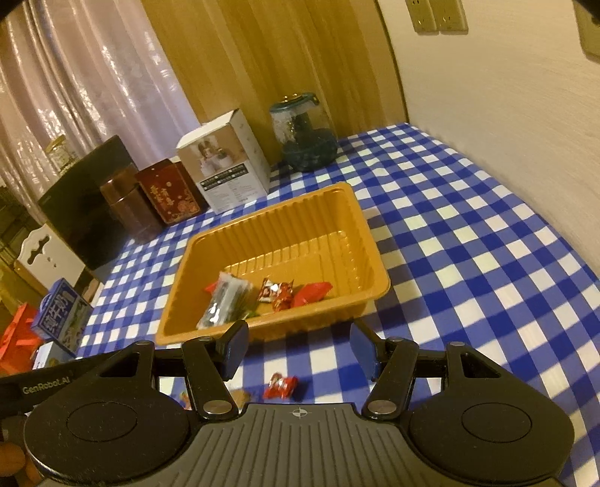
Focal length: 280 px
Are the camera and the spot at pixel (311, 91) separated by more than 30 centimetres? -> yes
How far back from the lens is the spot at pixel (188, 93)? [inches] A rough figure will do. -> 21 inches
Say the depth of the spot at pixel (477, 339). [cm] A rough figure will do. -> 23 centimetres
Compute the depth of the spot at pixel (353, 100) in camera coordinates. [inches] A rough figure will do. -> 24 inches
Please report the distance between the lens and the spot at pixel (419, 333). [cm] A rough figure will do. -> 26 centimetres
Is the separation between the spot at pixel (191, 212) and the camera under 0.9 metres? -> yes
